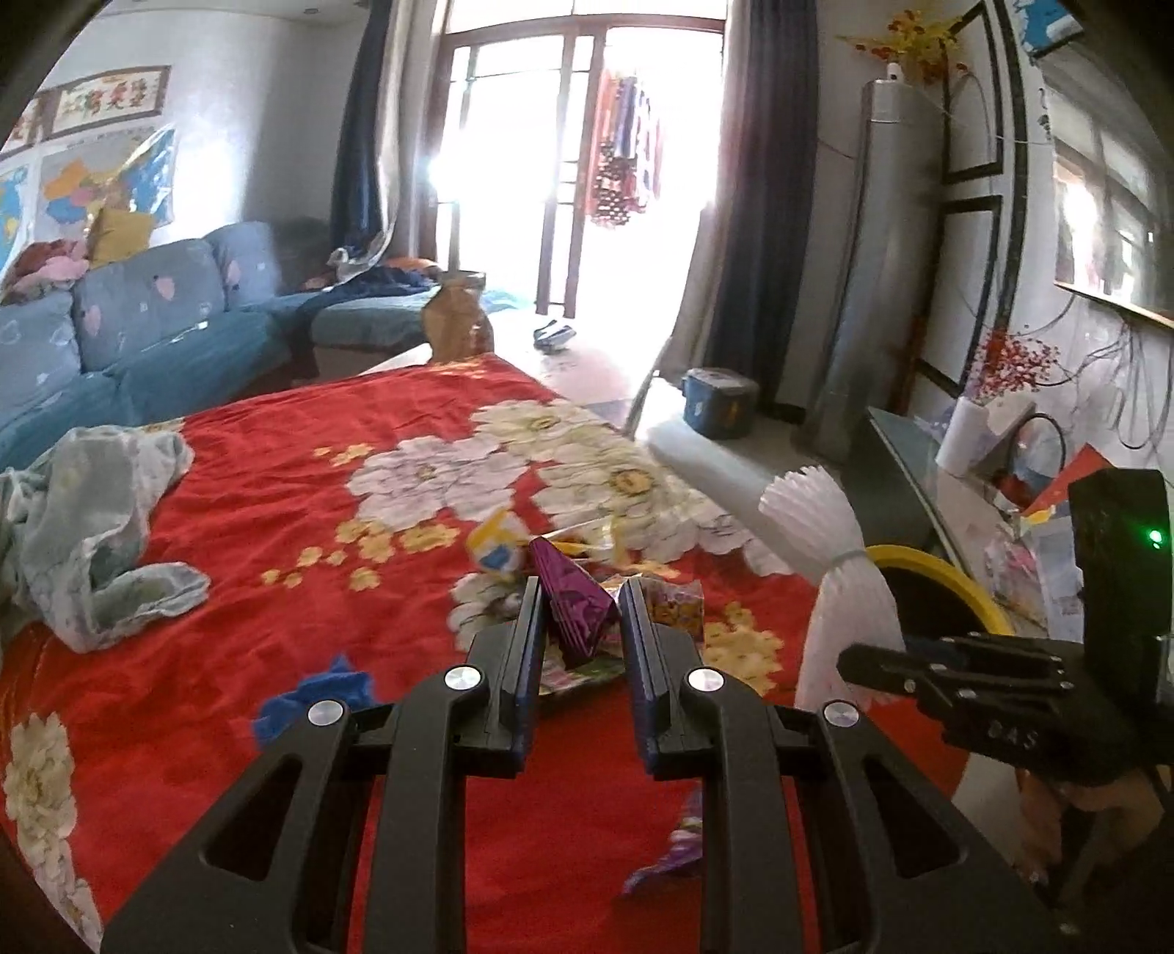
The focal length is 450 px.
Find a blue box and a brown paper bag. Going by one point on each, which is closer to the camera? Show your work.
Blue box: pixel (720, 401), depth ≈ 183.2 cm
Brown paper bag: pixel (456, 316), depth ≈ 100.0 cm
Comparison: 100.0 < 183.2
Answer: brown paper bag
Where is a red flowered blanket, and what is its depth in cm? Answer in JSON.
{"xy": [243, 529], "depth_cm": 29.7}
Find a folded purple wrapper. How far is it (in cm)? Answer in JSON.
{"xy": [577, 613], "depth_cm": 11.0}
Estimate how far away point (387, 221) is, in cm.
212.0
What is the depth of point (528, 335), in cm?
145.1
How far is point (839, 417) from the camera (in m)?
1.728
